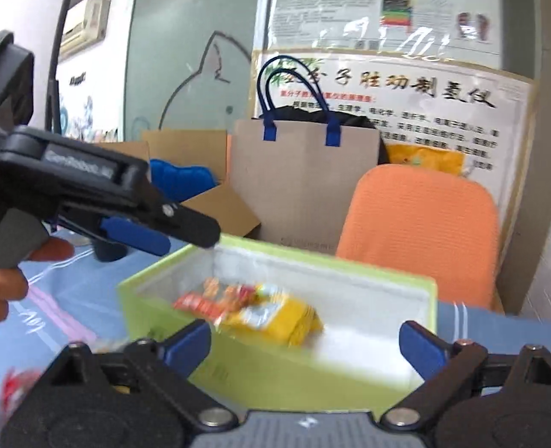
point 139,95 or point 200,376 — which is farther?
point 139,95

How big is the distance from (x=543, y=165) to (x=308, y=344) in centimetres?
94.3

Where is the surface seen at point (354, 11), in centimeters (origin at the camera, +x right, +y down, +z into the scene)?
(23.7, -71.7, 87.0)

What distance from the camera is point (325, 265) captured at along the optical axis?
34.8cm

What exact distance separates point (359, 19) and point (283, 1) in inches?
11.88

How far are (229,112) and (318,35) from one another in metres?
0.479

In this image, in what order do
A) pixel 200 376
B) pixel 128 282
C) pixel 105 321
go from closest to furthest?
pixel 200 376 < pixel 128 282 < pixel 105 321

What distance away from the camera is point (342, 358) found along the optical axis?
314mm

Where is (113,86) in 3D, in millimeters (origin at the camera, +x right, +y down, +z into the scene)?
(-944, -793, 1531)

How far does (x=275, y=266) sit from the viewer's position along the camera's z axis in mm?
375

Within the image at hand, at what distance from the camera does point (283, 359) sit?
0.201 meters

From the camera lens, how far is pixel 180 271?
363 millimetres

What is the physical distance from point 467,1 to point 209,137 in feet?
3.042

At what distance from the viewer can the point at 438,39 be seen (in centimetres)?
77.1

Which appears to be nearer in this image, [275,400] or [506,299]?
[275,400]

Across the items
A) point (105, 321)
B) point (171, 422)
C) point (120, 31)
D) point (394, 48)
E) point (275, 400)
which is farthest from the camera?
point (120, 31)

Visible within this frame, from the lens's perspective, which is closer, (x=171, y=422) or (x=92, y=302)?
(x=171, y=422)

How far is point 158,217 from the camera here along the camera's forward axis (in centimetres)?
15.6

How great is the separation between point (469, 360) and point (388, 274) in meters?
0.260

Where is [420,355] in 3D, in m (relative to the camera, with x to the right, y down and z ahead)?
(0.053, 0.049, 0.102)

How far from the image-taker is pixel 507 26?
63.8 cm

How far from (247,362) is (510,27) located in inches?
43.39

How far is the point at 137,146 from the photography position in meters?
0.629
